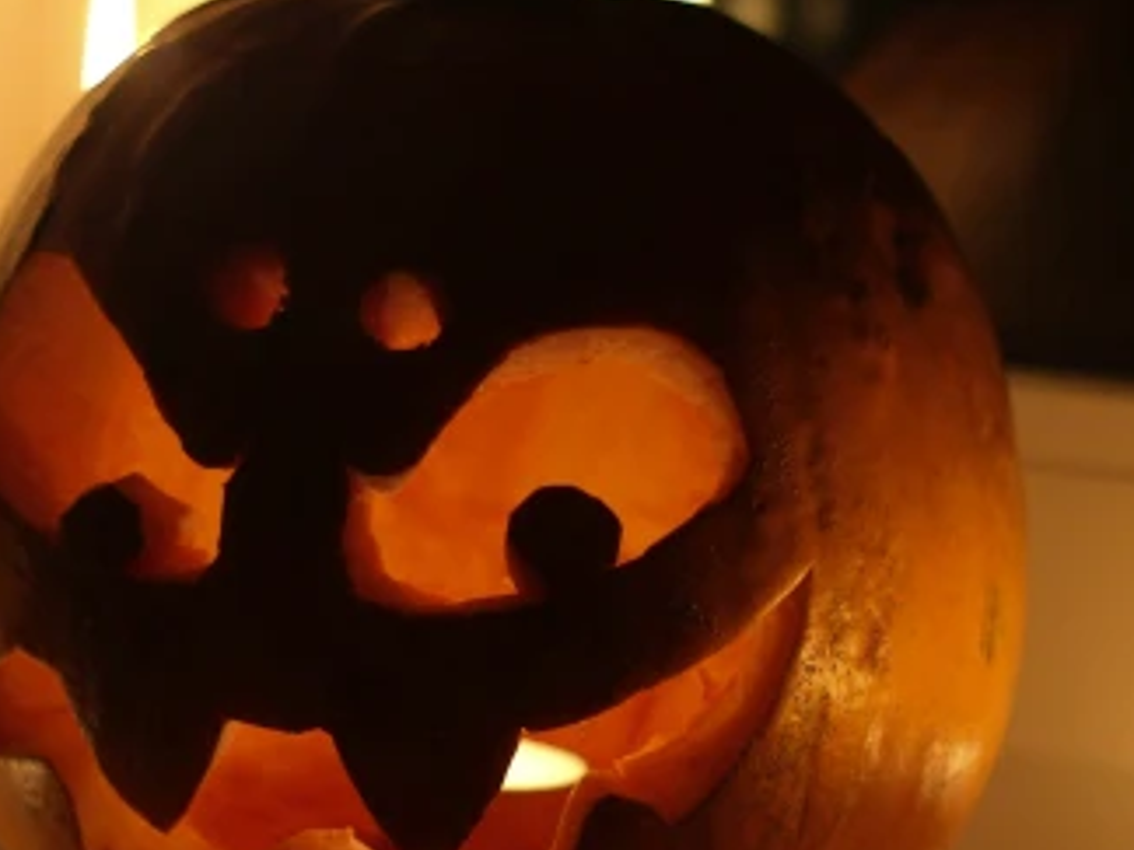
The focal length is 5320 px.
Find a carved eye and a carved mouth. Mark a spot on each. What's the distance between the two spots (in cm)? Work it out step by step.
Carved eye: pixel (551, 473), depth ≈ 105.2 cm
Carved mouth: pixel (334, 820), depth ≈ 102.4 cm
Offset in the image plane ≈ 7.9 cm
Depth offset = 105.2 − 102.4 = 2.8 cm
Straight-line distance = √(offset in the image plane² + depth offset²) = √(7.9² + 2.8²) = 8.4 cm
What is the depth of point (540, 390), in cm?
104.2
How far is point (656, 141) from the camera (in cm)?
103.0
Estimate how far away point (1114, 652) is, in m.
1.220
